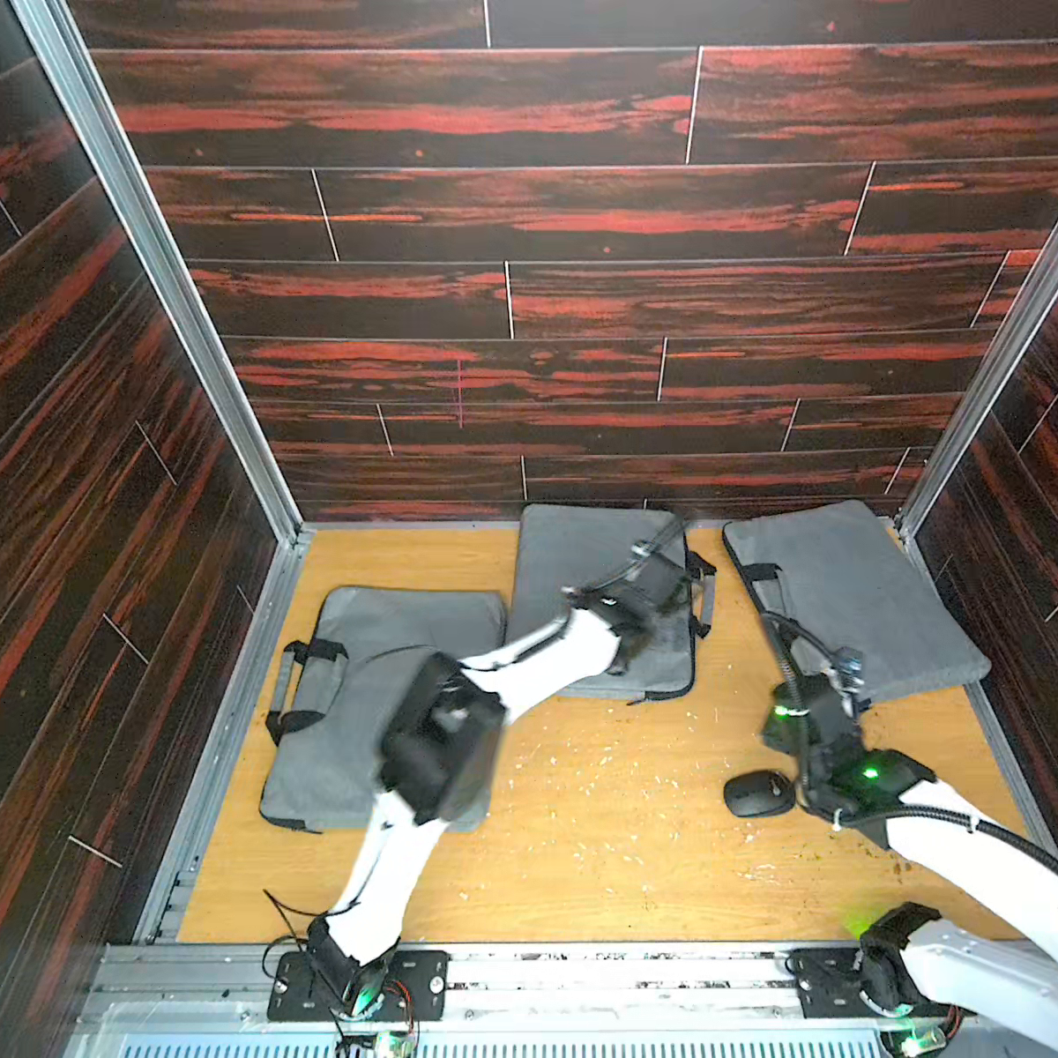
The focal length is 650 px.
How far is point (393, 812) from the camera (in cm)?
58.3
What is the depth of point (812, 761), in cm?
64.2
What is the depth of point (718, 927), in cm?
79.6
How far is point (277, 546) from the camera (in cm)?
124.4
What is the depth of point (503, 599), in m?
1.09
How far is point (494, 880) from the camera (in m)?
0.83
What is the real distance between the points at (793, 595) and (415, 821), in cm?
73.9
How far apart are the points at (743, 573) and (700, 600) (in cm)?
9.0
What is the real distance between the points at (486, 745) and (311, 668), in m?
0.56
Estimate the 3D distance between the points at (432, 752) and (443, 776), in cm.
2.4
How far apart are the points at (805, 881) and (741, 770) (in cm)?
16.0
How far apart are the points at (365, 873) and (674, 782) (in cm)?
45.2
